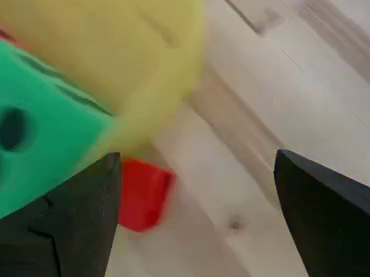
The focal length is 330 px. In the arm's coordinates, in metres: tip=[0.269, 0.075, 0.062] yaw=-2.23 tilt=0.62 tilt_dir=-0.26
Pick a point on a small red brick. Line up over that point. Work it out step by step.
Small red brick: pixel (144, 195)
Spot straight below the gripper: (230, 175)
Offset right in the image ≈ -0.038 m
Offset up in the image ≈ -0.009 m
Image right, in the arm's axes = (cos(yaw), sin(yaw)) = (cos(-2.23), sin(-2.23)) = (-0.612, -0.790)
Image up, in the arm's axes = (-sin(yaw), cos(yaw)) = (0.790, -0.612)
Move = offset right × image right + offset up × image up = -0.038 × (-0.612, -0.790) + (-0.009) × (0.790, -0.612) = (0.016, 0.036) m
Target = tip + move = (0.269, 0.075) + (0.016, 0.036) = (0.285, 0.111) m
Length of the move = √(0.016² + 0.036²) = 0.039 m
Lined up already (within 0.02 m)? 0.039 ≥ 0.02, so no
